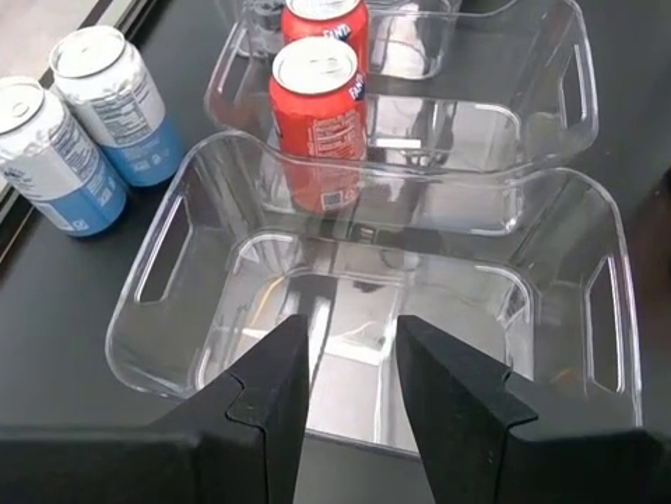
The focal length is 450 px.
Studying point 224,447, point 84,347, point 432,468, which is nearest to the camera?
point 224,447

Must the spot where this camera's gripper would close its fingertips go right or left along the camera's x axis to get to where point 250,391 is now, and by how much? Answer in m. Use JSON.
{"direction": "left", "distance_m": 0.019}

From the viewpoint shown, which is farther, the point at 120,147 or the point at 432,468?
the point at 120,147

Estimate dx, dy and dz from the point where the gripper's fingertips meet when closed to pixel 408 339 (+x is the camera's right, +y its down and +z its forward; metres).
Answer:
(0.009, -0.002, -0.015)

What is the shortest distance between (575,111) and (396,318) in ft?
0.61

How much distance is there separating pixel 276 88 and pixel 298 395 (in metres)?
0.24

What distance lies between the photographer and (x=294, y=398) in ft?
0.27

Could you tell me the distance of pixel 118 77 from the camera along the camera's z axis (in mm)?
313

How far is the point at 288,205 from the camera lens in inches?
13.94

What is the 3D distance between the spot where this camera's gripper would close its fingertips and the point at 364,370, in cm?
22.0

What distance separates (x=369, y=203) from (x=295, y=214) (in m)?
0.06

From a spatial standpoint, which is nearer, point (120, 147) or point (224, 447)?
point (224, 447)

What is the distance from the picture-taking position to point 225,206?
0.33 metres

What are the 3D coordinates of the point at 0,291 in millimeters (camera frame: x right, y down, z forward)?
(-281, 33, 366)

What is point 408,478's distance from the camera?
0.29 meters

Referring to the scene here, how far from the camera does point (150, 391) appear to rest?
259 mm

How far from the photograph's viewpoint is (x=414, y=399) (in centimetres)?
9.1

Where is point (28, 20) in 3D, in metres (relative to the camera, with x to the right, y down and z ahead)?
(-1.375, -1.037, 1.966)

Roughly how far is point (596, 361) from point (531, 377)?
0.258 ft

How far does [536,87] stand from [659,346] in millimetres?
237

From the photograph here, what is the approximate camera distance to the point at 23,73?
1789mm

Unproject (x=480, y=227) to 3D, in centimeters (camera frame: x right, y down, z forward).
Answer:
(10.5, -1.8, 33.3)

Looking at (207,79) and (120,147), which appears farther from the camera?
(207,79)

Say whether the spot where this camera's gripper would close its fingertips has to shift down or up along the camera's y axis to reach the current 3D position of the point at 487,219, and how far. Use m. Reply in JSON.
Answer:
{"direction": "up", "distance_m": 0.043}

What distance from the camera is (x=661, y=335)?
324mm

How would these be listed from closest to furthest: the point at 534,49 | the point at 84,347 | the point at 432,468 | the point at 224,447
the point at 224,447
the point at 432,468
the point at 84,347
the point at 534,49

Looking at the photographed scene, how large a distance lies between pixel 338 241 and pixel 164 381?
0.17m
